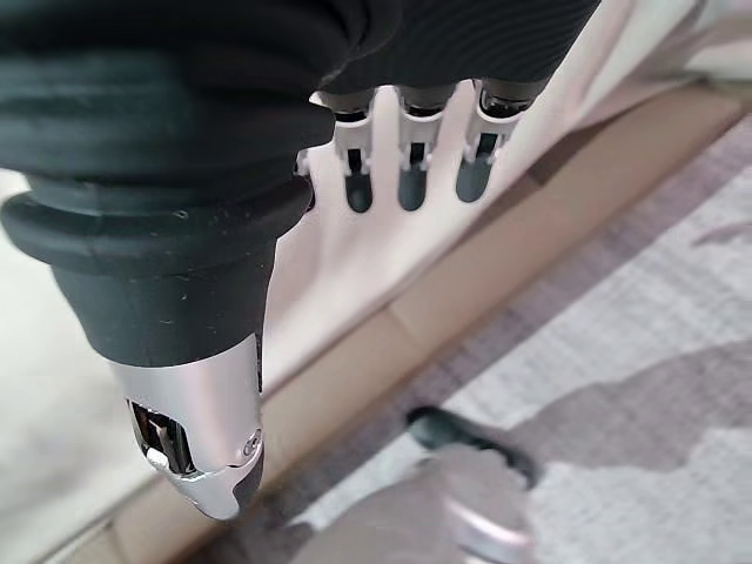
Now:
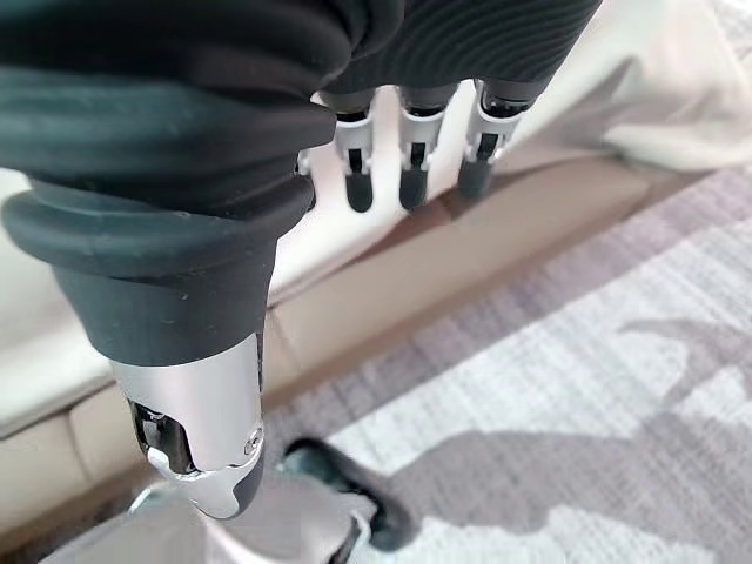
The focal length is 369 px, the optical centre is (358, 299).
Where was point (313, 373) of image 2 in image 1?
[434, 355]
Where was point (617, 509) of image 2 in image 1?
[739, 427]
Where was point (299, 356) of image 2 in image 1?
[420, 344]
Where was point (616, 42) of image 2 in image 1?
out of view
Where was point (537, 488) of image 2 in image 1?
[655, 420]
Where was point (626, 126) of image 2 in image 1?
[709, 50]
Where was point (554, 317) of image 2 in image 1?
[647, 253]
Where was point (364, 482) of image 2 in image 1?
[486, 437]
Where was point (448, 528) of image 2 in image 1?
[573, 467]
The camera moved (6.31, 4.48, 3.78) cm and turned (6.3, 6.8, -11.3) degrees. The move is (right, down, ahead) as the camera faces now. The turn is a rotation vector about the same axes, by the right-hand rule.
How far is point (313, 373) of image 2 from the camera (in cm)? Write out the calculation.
In image 1: (434, 355)
Lens distortion: small
With the camera's turn undone = (434, 355) rotated by (-6.3, -6.8, 11.3) degrees = (374, 406)
Shift in x = 374 - 313 = 61 px
Pixels from centre = 374 - 358 = 16 px
Depth = (focal length · move right - pixels from centre · move ahead) / shift = (369 · 6.31 - 16 · 3.78) / 61 = (2328.39 - 60.48) / 61 = 2267.91 / 61 = 37.2 cm
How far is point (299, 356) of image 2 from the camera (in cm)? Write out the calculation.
In image 1: (420, 344)
Lens distortion: small
With the camera's turn undone = (420, 344) rotated by (-6.3, -6.8, 11.3) degrees = (363, 392)
Shift in x = 363 - 299 = 64 px
Pixels from centre = 363 - 358 = 5 px
Depth = (focal length · move right - pixels from centre · move ahead) / shift = (369 · 6.31 - 5 · 3.78) / 64 = (2328.39 - 18.9) / 64 = 2309.49 / 64 = 36.1 cm
